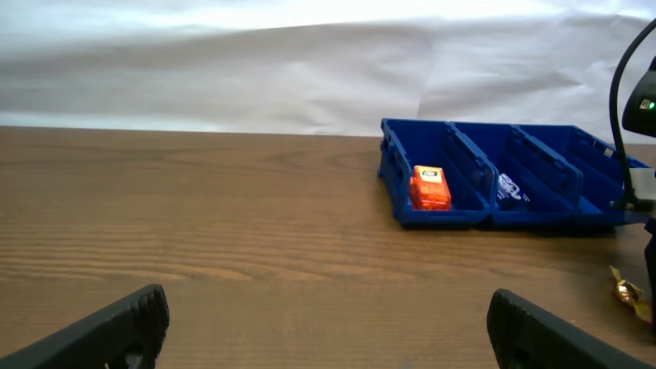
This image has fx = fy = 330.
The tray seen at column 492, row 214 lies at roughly 0.372 metres from the camera.
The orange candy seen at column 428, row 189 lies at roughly 0.392 metres from the camera.
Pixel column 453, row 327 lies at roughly 0.285 metres from the camera.
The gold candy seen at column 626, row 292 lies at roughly 0.315 metres from the camera.
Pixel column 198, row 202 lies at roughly 0.423 metres from the camera.
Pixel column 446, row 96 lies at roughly 0.588 metres from the camera.
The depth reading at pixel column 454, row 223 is 0.391 metres.
